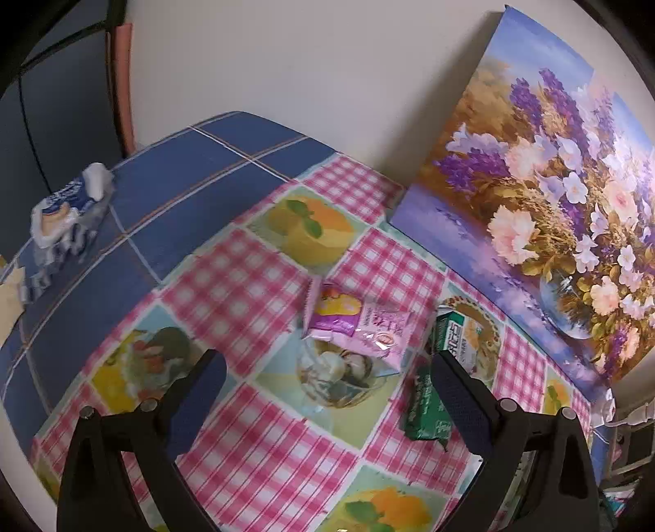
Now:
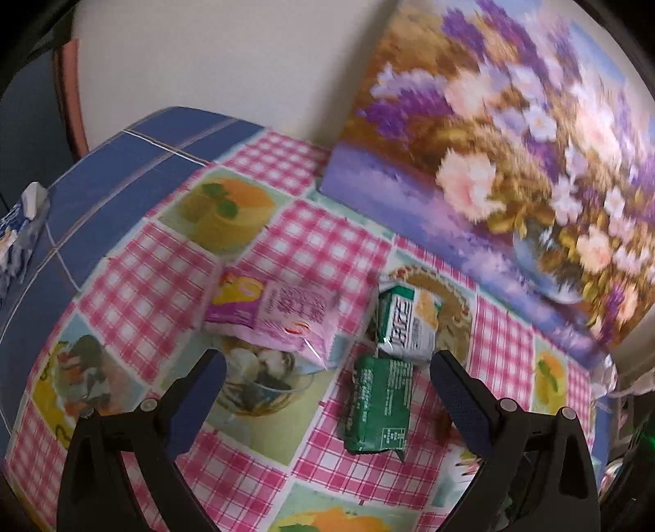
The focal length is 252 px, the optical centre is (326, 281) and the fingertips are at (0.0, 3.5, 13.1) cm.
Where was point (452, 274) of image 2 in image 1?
[488, 306]
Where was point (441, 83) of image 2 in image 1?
[503, 147]
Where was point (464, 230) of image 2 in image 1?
[503, 271]
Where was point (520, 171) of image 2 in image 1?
[553, 228]
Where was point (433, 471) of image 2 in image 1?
[462, 463]
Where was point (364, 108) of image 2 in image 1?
[439, 160]
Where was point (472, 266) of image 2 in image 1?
[505, 301]
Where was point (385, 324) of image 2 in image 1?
[442, 342]
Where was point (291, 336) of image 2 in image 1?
[381, 345]
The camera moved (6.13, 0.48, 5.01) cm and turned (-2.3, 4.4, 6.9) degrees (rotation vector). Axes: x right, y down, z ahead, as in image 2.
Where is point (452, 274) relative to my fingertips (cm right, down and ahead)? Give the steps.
In image 1: (488, 306)
Lens distortion: too large to triangulate
Depth by eye ~ 28.2 cm
Right of the camera ~ 15.4 cm
Down from the camera ~ -0.8 cm
Offset = (right, down, depth) - fingertips = (15.4, -0.8, 28.2) - (0.0, 3.5, 13.1) = (15.4, -4.3, 15.1) cm
Between the fingers? no
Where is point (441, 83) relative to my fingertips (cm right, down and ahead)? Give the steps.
In image 1: (503, 147)
Lens distortion: too large to triangulate
Depth by eye ~ 17.6 cm
Right of the camera ~ 11.7 cm
Down from the camera ~ -20.2 cm
Offset = (right, down, depth) - fingertips = (11.7, -20.2, 17.6) - (0.0, 3.5, 13.1) = (11.7, -23.7, 4.5) cm
Between the fingers? no
